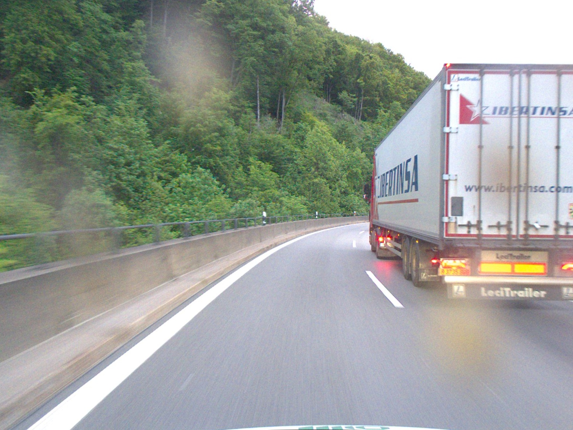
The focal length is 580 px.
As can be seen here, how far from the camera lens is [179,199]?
74853mm

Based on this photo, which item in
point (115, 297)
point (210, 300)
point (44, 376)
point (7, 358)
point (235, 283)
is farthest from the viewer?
point (235, 283)

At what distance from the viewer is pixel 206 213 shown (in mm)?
71824

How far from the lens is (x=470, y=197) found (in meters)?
8.72

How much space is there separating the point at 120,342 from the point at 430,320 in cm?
435

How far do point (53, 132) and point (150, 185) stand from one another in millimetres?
12911

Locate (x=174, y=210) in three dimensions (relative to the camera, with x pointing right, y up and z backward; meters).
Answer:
(-13.23, 0.46, -69.04)

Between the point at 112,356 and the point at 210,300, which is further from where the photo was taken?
the point at 210,300

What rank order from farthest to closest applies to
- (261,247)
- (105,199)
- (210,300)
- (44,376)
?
1. (105,199)
2. (261,247)
3. (210,300)
4. (44,376)

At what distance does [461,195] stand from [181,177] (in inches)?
2596

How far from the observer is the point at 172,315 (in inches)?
338

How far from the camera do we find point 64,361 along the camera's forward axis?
542cm

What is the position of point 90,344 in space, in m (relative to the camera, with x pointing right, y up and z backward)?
(-2.02, -1.27, -6.08)

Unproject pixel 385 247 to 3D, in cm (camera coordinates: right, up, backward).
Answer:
(332, -104, -1927)

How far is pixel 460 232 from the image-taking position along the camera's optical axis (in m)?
8.73

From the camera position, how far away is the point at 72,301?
22.9ft

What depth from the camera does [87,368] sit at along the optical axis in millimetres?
5484

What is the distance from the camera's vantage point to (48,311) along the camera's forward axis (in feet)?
20.8

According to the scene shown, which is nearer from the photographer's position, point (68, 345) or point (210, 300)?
point (68, 345)

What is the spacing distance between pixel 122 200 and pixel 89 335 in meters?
65.2

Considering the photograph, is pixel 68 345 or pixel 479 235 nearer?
pixel 68 345

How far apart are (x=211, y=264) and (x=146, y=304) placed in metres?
7.04

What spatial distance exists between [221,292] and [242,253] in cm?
842
